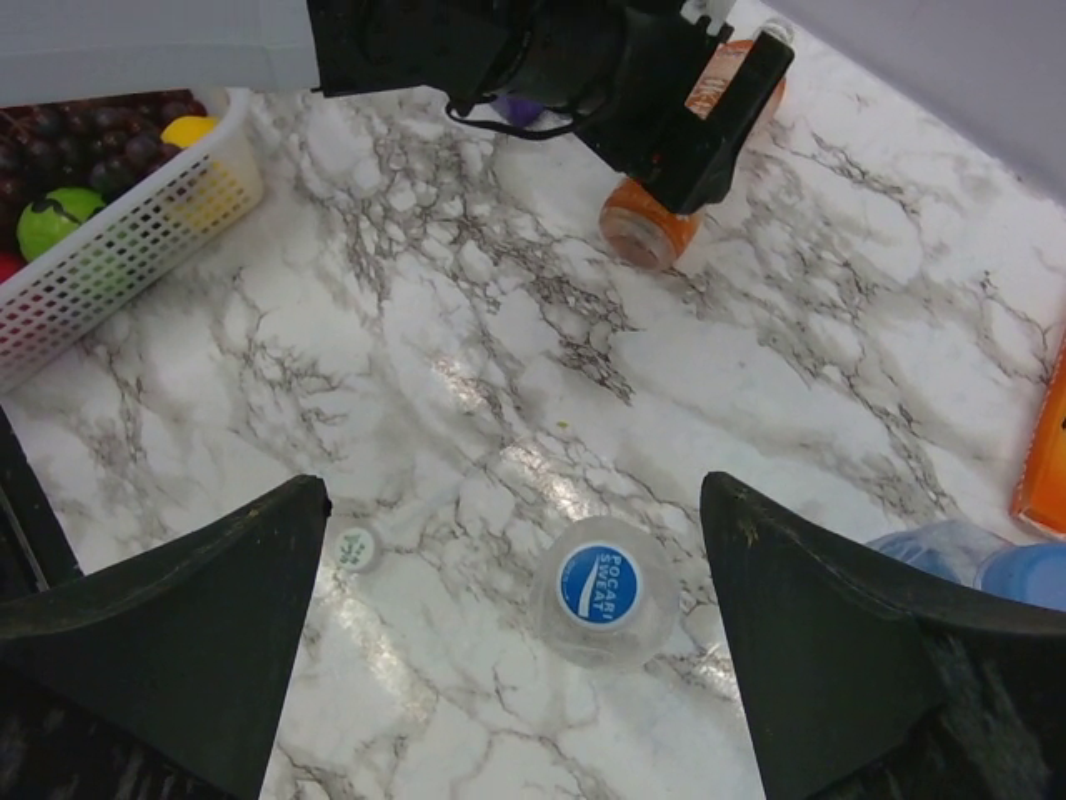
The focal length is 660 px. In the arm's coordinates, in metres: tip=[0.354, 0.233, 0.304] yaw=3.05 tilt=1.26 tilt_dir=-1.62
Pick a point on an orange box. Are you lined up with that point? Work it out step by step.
Orange box: pixel (1038, 504)
Going straight down, the gripper lands at: (584, 602)
Gap right in the image ≈ 0.267 m
Gap up in the image ≈ 0.047 m
Image right, in the arm's axes = (cos(yaw), sin(yaw)) = (cos(3.05), sin(3.05)) = (-0.996, 0.091)
Image up, in the arm's axes = (-sin(yaw), cos(yaw)) = (-0.091, -0.996)
Move = gap right * image right + gap up * image up = 0.267 * (-0.996, 0.091) + 0.047 * (-0.091, -0.996) = (-0.270, -0.023) m
Target = tip + move = (0.354, 0.233) + (-0.270, -0.023) = (0.084, 0.210) m
Distance to move = sqrt((-0.270)^2 + (-0.023)^2) = 0.271 m
Lined up (within 0.02 m)? 0.271 >= 0.02, so no
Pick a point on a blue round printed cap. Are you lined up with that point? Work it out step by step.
Blue round printed cap: pixel (597, 587)
Going straight down, the gripper lands at: (584, 602)
Gap right in the image ≈ 0.016 m
Gap up in the image ≈ -0.014 m (measured in the arm's xy plane; from this camera angle, the point appears above the landing spot)
Image right, in the arm's axes = (cos(yaw), sin(yaw)) = (cos(3.05), sin(3.05)) = (-0.996, 0.091)
Image up, in the arm's axes = (-sin(yaw), cos(yaw)) = (-0.091, -0.996)
Move = gap right * image right + gap up * image up = 0.016 * (-0.996, 0.091) + (-0.014) * (-0.091, -0.996) = (-0.015, 0.015) m
Target = tip + move = (0.354, 0.233) + (-0.015, 0.015) = (0.339, 0.248) m
Distance to move = sqrt((-0.015)^2 + 0.015^2) = 0.021 m
Lined up (within 0.02 m)? 0.021 >= 0.02, so no
